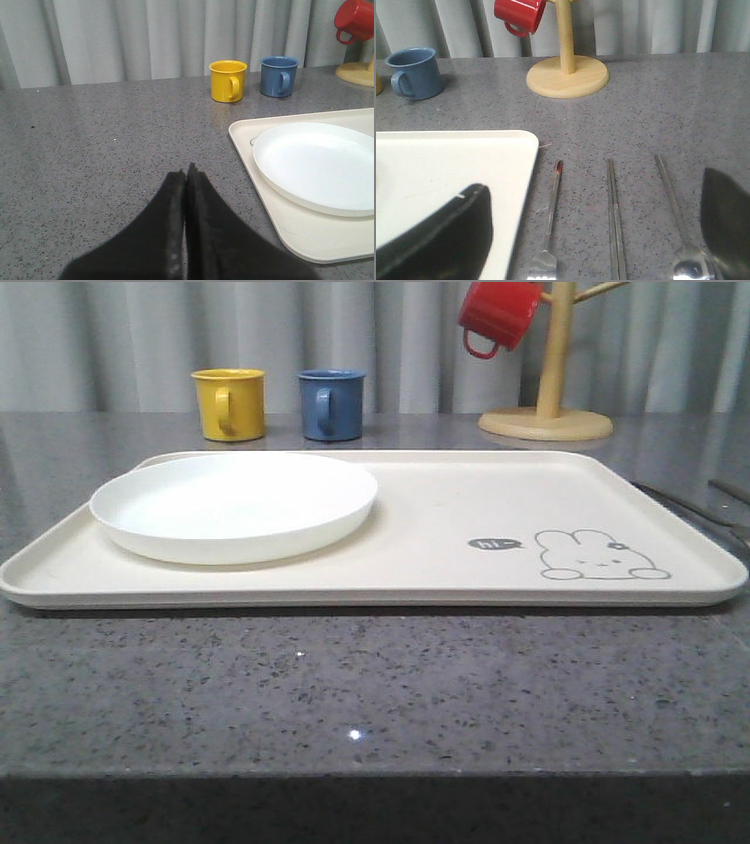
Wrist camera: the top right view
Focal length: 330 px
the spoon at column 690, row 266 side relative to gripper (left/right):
Right.
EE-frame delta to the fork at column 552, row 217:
Left: 4.6 centimeters / down: 15.3 centimeters / forward: 19.0 centimeters.
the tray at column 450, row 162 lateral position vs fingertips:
Left: 18.3 centimeters.
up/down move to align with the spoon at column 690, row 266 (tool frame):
Down: 16.2 centimeters.
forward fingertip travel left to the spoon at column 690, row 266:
13.7 centimeters.
